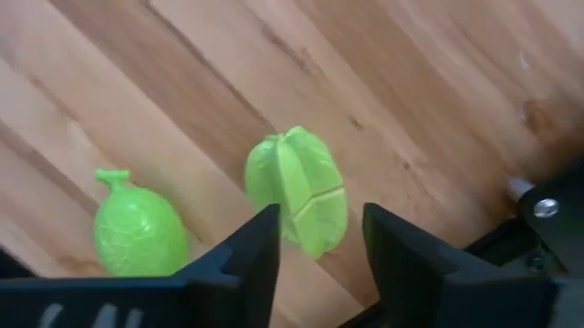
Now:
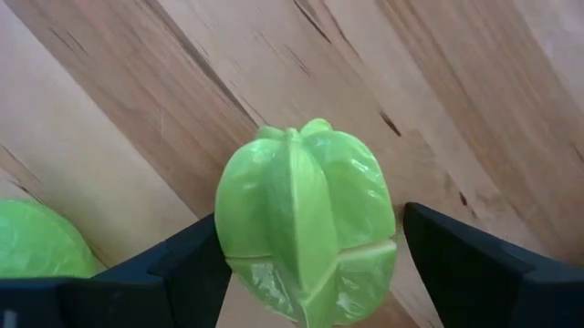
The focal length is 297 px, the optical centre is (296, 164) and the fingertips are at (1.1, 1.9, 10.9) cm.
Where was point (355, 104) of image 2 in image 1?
[331, 110]
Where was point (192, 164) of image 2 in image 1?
[230, 150]
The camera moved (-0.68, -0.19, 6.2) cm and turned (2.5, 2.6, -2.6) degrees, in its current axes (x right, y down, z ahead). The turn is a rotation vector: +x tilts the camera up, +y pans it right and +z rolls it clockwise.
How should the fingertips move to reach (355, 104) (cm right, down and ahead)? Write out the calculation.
In image 1: (331, 110)
Lens distortion: small
With the camera's turn undone = (331, 110) rotated by (-2.5, -2.6, 2.6) degrees = (319, 125)
Parallax in x = 319 − 355 = -36 px
Pixels from centre = 319 − 296 = 23 px
Depth = (focal length × move right − pixels from centre × move ahead) ÷ parallax = (297 × (-0.68) − 23 × 6.2) ÷ (-36) = (-201.96 − 142.6) ÷ (-36) = -344.56 ÷ (-36) = 9.6 cm
Right of the camera = (x − centre x) × depth ÷ focal length = (355 − 296) × 9.6 ÷ 297 = 1.9 cm
Down from the camera = (y − centre y) × depth ÷ focal length = (104 − 164) × 9.6 ÷ 297 = -1.9 cm
Offset = (right, down, depth) − fingertips = (1.9, -1.9, 9.6) − (1.1, 1.9, 10.9) = (0.8, -3.8, -1.3) cm
Between the fingers? no
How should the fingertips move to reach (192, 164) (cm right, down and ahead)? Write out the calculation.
In image 1: (230, 150)
Lens distortion: small
With the camera's turn undone = (230, 150) rotated by (-2.5, -2.6, 2.6) degrees = (216, 160)
Parallax in x = 216 − 192 = 24 px
Pixels from centre = 216 − 296 = -80 px
Depth = (focal length × move right − pixels from centre × move ahead) ÷ parallax = (297 × (-0.68) − (-80) × 6.2) ÷ 24 = (-201.96 − (-496)) ÷ 24 = 294.04 ÷ 24 = 12.3 cm
Right of the camera = (x − centre x) × depth ÷ focal length = (192 − 296) × 12.3 ÷ 297 = -4.3 cm
Down from the camera = (y − centre y) × depth ÷ focal length = (164 − 164) × 12.3 ÷ 297 = 0.0 cm
Offset = (right, down, depth) − fingertips = (-4.3, 0.0, 12.3) − (1.1, 1.9, 10.9) = (-5.4, -1.9, 1.4) cm
Between the fingers? no
